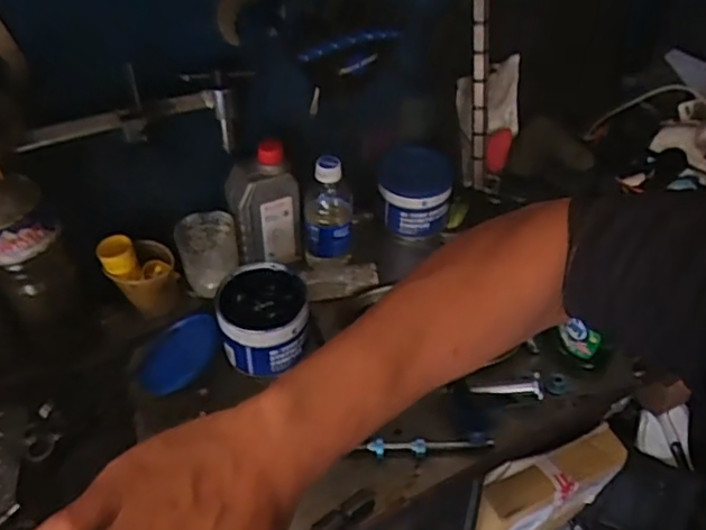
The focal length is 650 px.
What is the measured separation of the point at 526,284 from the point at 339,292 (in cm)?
45.3

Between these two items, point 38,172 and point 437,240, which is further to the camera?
point 437,240

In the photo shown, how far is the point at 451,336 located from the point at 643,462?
3.295 ft

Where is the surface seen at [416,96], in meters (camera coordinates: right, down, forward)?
(0.083, -0.220, 0.852)

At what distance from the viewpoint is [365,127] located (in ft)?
2.877

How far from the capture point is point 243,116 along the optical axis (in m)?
0.753

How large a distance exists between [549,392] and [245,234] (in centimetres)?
39.8

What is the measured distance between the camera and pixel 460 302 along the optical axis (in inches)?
14.96

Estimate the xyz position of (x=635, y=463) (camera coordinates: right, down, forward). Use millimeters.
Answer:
(516, 361, 1192)

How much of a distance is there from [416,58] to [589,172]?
30.5 centimetres

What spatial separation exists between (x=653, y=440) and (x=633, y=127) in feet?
1.951

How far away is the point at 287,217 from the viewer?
81.6 cm

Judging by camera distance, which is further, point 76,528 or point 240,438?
point 240,438

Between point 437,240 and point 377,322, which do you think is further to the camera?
point 437,240

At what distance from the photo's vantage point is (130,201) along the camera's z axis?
730 mm

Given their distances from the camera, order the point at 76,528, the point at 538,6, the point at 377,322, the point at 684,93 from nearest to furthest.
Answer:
the point at 76,528, the point at 377,322, the point at 538,6, the point at 684,93

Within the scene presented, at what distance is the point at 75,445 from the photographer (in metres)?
0.682

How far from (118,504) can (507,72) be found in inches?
29.39

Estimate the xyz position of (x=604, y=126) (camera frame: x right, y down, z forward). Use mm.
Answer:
(392, -216, 1018)

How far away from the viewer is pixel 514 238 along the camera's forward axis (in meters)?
0.393

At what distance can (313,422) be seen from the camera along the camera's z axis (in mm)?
345

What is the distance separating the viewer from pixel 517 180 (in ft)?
3.064

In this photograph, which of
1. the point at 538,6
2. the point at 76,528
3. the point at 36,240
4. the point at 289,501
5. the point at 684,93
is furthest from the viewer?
the point at 684,93
